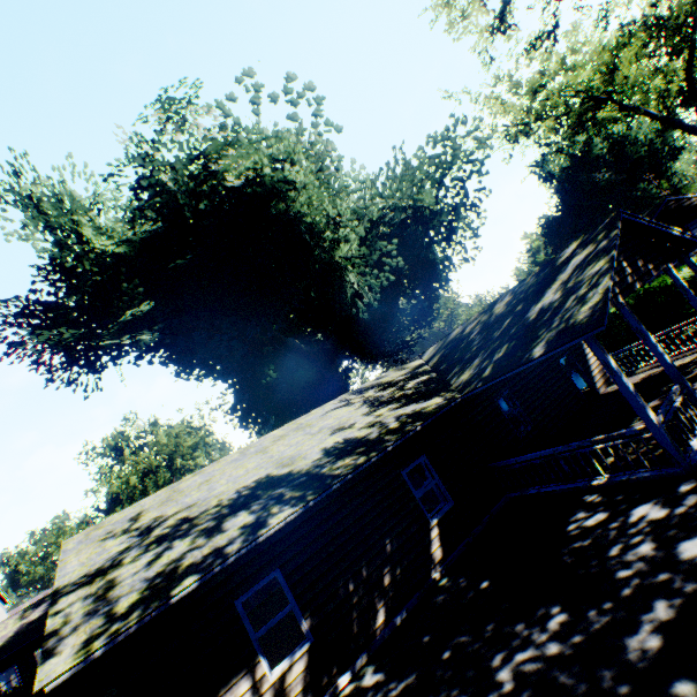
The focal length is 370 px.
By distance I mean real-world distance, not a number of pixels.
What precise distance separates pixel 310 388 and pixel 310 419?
11.3 metres

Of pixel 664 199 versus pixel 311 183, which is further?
pixel 664 199

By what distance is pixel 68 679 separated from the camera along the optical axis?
59.2 ft

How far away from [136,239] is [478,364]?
55.8 ft

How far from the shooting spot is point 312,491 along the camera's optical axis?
8.02m

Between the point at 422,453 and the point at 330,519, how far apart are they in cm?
343

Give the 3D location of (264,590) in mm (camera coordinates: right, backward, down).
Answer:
(-3678, -16298, 10613)

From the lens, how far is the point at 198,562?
679 centimetres

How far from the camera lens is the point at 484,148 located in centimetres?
1974

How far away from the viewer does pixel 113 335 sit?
17.9m

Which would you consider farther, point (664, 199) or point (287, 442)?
point (664, 199)

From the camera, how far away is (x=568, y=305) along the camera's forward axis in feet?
30.2

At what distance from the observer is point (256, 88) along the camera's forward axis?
858 inches

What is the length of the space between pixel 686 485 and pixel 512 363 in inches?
161

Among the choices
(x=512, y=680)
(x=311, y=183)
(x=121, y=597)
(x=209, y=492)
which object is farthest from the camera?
(x=311, y=183)

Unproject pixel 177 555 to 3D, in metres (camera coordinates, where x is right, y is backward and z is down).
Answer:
(-3.36, -7.34, 4.09)

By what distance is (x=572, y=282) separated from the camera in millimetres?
10057

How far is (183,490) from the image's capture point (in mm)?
11319

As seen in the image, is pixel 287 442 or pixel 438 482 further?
pixel 287 442

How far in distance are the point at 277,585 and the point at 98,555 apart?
10054 millimetres

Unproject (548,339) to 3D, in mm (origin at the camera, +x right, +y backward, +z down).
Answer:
(4814, -8787, -220)

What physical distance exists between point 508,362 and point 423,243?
17847mm

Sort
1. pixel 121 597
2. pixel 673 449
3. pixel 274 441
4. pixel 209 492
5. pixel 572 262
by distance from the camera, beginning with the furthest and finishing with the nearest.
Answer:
1. pixel 274 441
2. pixel 572 262
3. pixel 209 492
4. pixel 673 449
5. pixel 121 597
